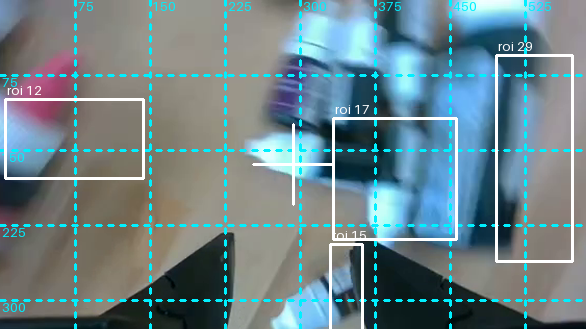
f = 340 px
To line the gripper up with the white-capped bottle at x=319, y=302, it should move 1.2 cm to the right and 3.2 cm down.
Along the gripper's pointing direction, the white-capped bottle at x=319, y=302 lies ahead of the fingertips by 1.3 cm.
